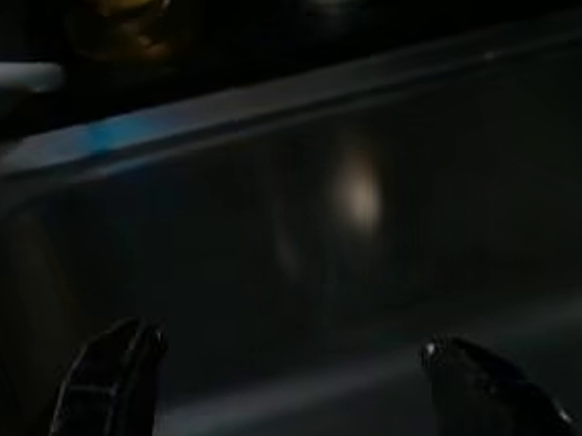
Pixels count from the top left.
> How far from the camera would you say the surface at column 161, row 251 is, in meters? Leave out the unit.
0.47
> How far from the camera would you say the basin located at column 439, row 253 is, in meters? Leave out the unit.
0.53
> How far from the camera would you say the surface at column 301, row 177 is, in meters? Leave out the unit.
0.48
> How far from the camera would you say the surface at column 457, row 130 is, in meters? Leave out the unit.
0.50
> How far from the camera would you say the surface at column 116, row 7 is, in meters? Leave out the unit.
0.49
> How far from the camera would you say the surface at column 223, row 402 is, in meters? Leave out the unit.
0.51
